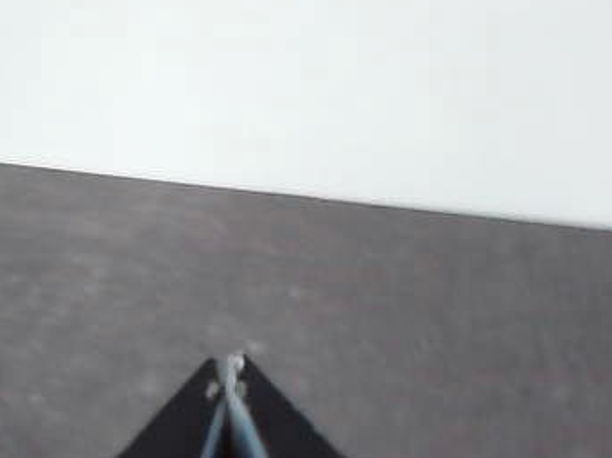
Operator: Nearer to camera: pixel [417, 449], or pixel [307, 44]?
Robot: The nearer one is pixel [417, 449].
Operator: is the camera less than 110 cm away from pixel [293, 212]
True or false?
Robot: True
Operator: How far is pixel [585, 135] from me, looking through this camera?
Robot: Approximately 77.7 cm.
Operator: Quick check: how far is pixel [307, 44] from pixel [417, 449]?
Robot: Best guess: 41.2 cm.
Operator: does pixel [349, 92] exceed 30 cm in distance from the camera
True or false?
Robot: True
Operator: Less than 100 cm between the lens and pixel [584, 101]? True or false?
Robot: True
